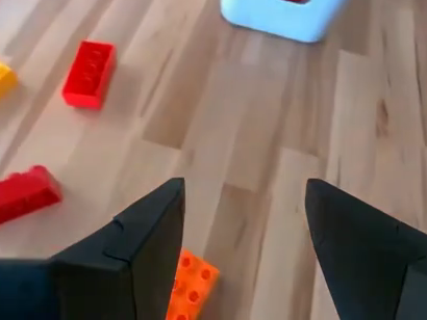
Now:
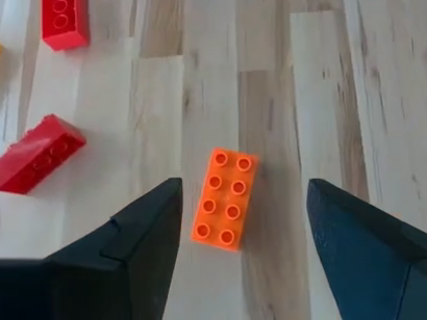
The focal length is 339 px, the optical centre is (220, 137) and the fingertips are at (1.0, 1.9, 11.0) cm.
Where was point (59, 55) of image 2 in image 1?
[69, 109]
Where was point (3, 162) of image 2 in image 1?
out of view
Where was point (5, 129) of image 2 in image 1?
out of view
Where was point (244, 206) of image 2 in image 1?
[193, 317]
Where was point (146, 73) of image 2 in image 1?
[142, 154]
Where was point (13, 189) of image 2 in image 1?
out of view
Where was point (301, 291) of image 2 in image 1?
out of view
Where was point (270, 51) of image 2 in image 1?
[256, 174]
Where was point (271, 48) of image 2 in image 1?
[258, 171]
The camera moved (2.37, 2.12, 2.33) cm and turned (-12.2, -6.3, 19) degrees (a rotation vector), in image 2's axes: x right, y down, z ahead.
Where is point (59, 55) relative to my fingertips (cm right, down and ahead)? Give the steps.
In image 1: (69, 109)
Lens distortion: small
Corrected for the turn = (69, 109) rotated by (12.2, 6.3, -19) degrees = (96, 83)
Parallax in x = 96 - 59 = 37 px
Pixels from centre = 96 - 220 = -124 px
Depth = (focal length * move right - pixels from centre * move ahead) / parallax = (339 * 2.37 - (-124) * 2.33) / 37 = (803.43 - (-288.92)) / 37 = 1092.35 / 37 = 29.5 cm
Right of the camera = (x - centre x) * depth / focal length = (59 - 220) * 29.5 / 339 = -14.0 cm
Down from the camera = (y - centre y) * depth / focal length = (55 - 137) * 29.5 / 339 = -7.1 cm
Offset = (right, down, depth) - fingertips = (-14.0, -7.1, 29.5) - (1.0, 1.9, 11.0) = (-15.0, -9.0, 18.5) cm
Would the fingertips close on that exact spot? no
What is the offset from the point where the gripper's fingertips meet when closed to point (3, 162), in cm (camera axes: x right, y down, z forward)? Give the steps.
In image 1: out of view, so can't triangulate
Depth by eye ≈ 23.8 cm
Right of the camera ≈ -15.4 cm
Down from the camera ≈ 1.8 cm
Offset = (right, down, depth) - fingertips = (-15.4, 1.8, 23.8) - (1.0, 1.9, 11.0) = (-16.4, -0.1, 12.8) cm
Would the fingertips close on that exact spot? no
